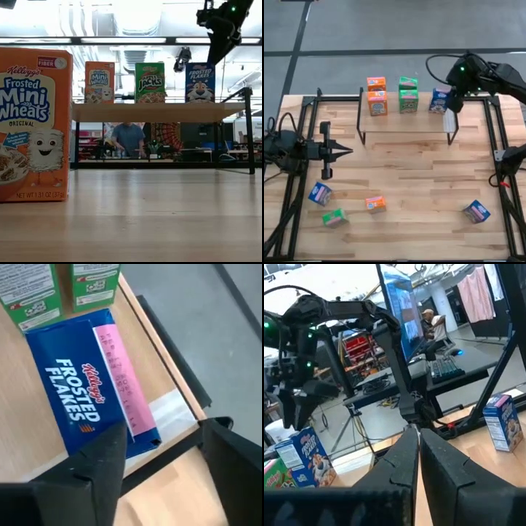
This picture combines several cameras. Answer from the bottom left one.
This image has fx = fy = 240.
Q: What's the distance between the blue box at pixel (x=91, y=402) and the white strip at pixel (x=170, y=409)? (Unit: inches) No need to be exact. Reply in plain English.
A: 6 inches or so.
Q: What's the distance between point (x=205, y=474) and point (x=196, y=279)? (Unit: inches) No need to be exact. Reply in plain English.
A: 56 inches or so.
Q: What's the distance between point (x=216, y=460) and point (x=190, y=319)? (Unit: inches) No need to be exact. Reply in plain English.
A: 57 inches or so.
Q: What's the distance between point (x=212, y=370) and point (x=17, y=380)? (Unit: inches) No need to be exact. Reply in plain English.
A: 52 inches or so.
